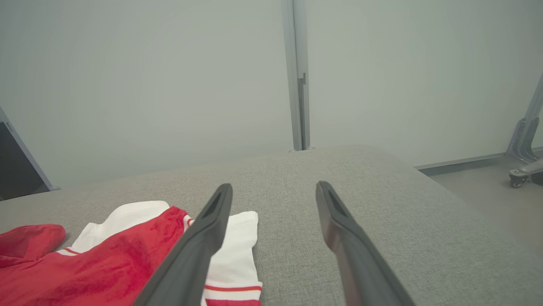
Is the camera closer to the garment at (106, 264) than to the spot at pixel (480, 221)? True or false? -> true
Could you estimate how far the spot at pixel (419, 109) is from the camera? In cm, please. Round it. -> 80
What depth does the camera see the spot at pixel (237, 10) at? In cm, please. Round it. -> 59
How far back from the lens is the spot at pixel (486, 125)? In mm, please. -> 857
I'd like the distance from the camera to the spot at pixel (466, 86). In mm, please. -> 769
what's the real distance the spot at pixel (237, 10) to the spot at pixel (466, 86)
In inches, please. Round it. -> 34
